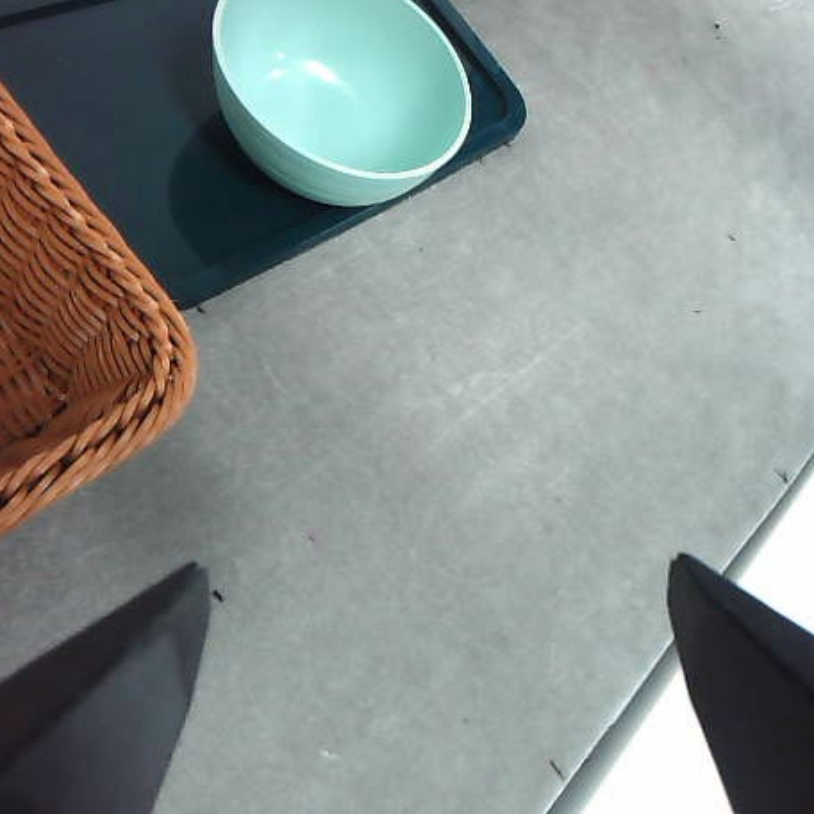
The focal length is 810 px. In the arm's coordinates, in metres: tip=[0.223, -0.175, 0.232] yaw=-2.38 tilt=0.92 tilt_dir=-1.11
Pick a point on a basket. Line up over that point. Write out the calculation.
Basket: pixel (20, 368)
Spot straight below the gripper: (237, 729)
Error right in the picture ≈ -0.097 m
Error up in the picture ≈ 0.120 m
Picture right, in the arm's axes = (cos(yaw), sin(yaw)) = (cos(-2.38), sin(-2.38)) = (-0.724, -0.690)
Picture up, in the arm's axes = (-sin(yaw), cos(yaw)) = (0.690, -0.724)
Move = error right × picture right + error up × picture up = -0.097 × (-0.724, -0.690) + 0.120 × (0.690, -0.724) = (0.153, -0.020) m
Target = tip + move = (0.223, -0.175) + (0.153, -0.020) = (0.376, -0.195) m
Length of the move = √(0.153² + (-0.020)²) = 0.154 m
Lined up to begin with (within 0.02 m)? 0.154 ≥ 0.02, so no
